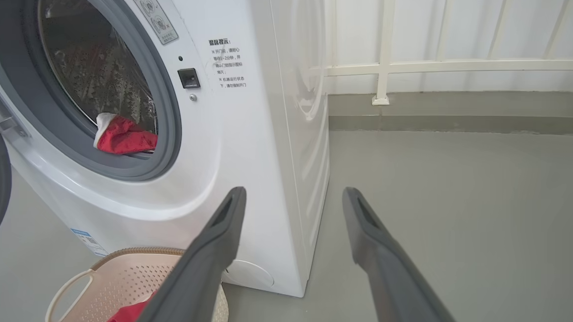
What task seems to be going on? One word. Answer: Laundry
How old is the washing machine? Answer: Can't tell from the photo.
Need the closer of the surface at column 84, row 208 and the surface at column 33, row 200 to the camera. Answer: The surface at column 84, row 208.
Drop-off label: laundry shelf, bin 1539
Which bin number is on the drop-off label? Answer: Bin 1539
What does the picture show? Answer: A gripper's two dark fingers are in front of an open white front-loading washing machine with red and white fabric in its drum, beside a basket on a grey floor.
From where the camera sits, does the surface at column 369, row 141 lie nearer than the surface at column 206, row 209? Answer: Nope.
Range to the white railing at pixel column 440, row 66 in cm? Answer: Approx. 84.0 cm.
Which is farther away in this picture, the surface at column 401, row 109 or the surface at column 116, row 301? Answer: The surface at column 401, row 109.
